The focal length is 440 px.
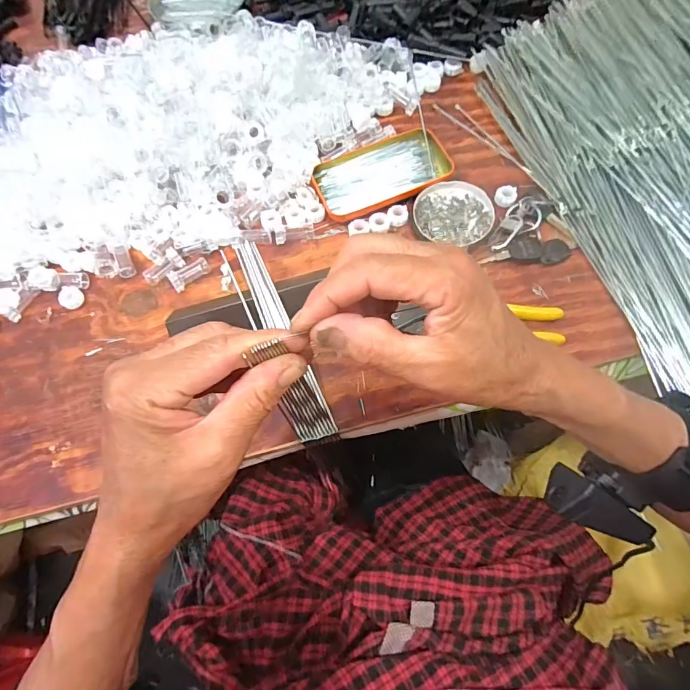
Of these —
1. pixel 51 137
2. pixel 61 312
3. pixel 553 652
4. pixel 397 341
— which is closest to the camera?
pixel 397 341

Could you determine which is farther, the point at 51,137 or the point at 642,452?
the point at 51,137

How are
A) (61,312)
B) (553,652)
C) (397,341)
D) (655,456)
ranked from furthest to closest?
(61,312) → (553,652) → (655,456) → (397,341)

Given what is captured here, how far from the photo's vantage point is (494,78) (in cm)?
52.0

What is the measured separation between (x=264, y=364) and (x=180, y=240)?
295 millimetres

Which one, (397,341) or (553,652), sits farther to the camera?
(553,652)

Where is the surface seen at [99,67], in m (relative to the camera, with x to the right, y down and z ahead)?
(-0.296, -0.334, 0.529)

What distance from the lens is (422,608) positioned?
414mm

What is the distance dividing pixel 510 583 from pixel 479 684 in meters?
0.092

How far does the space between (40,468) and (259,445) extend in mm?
197

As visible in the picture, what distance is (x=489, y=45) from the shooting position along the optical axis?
1.714 feet

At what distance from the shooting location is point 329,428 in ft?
1.268

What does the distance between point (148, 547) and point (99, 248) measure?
0.355 m

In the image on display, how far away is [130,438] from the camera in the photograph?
20.0 cm

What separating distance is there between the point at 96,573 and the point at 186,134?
0.431 meters

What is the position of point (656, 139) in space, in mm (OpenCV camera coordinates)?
(316, -209, 445)

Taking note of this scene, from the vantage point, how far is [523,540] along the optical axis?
465 mm

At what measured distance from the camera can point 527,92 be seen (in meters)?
0.500

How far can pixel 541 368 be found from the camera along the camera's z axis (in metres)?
0.227

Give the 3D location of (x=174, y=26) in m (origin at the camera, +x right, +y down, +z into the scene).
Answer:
(-0.223, -0.418, 0.576)

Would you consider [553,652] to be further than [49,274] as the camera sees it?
No

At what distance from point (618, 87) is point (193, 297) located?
1.624 ft

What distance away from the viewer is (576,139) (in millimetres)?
467
